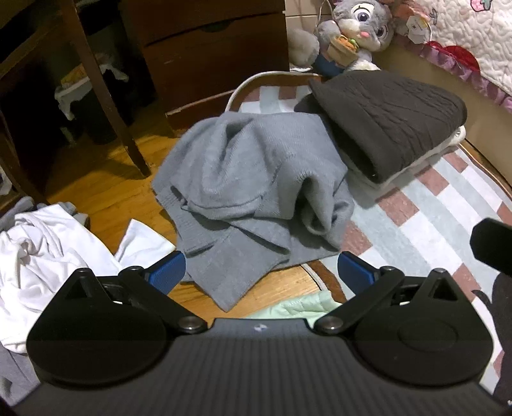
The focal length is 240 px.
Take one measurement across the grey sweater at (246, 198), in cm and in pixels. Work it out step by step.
Actual size: about 28.6 cm
Edge pixels: (178, 234), (337, 151)
Size in pixels = sqrt((337 - 178)^2 + (234 - 151)^2) = 179 px
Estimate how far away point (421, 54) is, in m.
0.48
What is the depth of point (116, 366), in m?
0.04
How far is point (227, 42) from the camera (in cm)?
47.8
